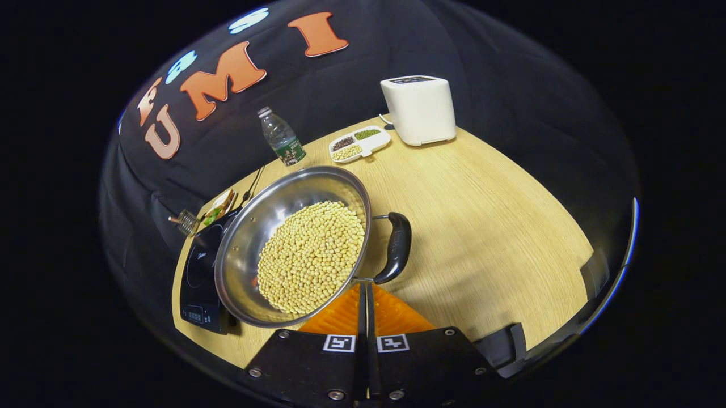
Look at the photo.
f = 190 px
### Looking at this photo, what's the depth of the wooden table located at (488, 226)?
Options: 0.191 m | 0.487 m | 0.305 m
0.191 m

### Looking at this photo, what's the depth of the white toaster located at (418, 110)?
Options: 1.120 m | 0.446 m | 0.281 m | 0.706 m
0.281 m

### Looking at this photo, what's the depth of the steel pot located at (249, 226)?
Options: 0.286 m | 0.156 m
0.286 m

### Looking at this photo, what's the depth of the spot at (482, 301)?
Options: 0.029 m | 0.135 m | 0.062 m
0.135 m

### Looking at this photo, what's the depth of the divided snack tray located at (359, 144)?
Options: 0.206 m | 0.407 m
0.407 m

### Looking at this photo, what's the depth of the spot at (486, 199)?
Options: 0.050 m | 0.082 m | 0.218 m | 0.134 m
0.218 m

